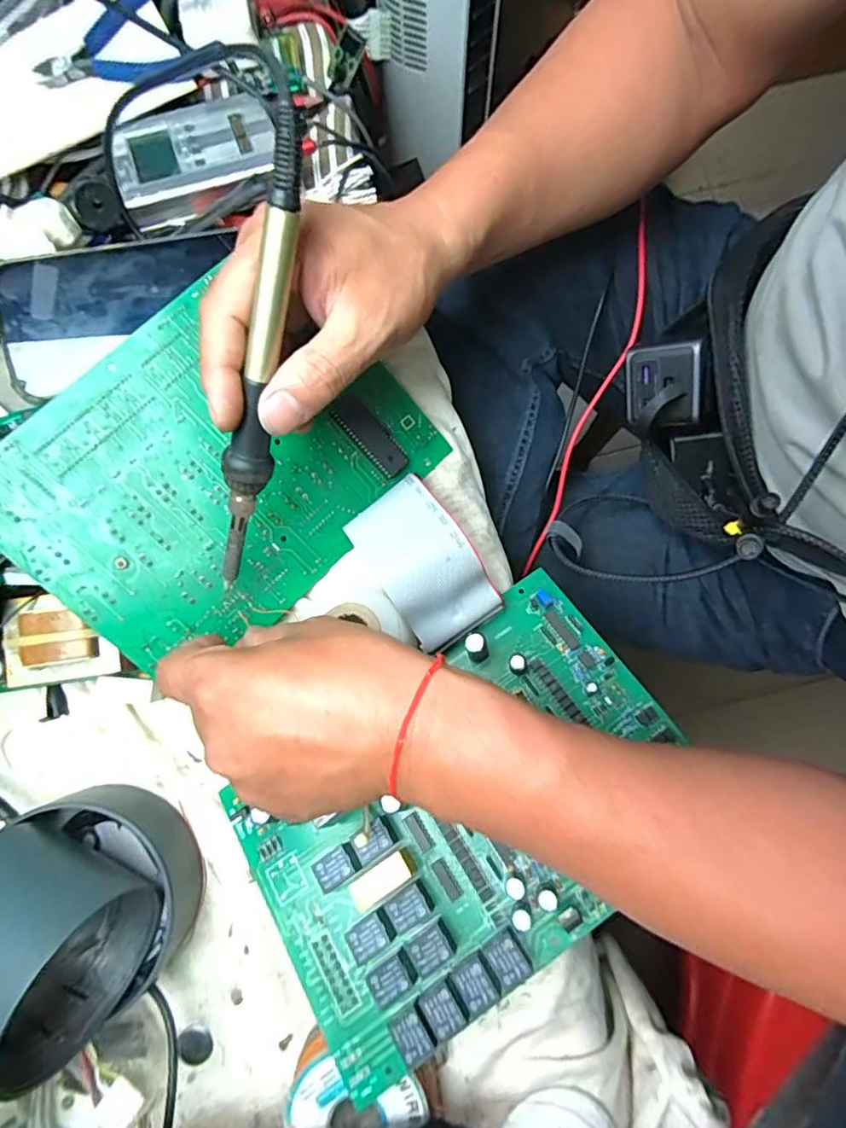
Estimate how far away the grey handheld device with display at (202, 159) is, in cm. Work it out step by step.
Opposite edges: (114, 169), (273, 127)
True size ≈ 10.5 cm
Size in the image = √((273 - 114)² + (169 - 127)²) = 164 px
Focal length ≈ 540 px
Depth = focal length × true size / size in the image = 540 × 10.5 / 164 = 34.6 cm
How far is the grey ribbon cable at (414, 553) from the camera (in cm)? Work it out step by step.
Opposite edges: (379, 499), (469, 631)
True size ≈ 8.8 cm
Size in the image = √((469 - 379)² + (631 - 499)²) = 160 px
Depth = focal length × true size / size in the image = 540 × 8.8 / 160 = 29.7 cm
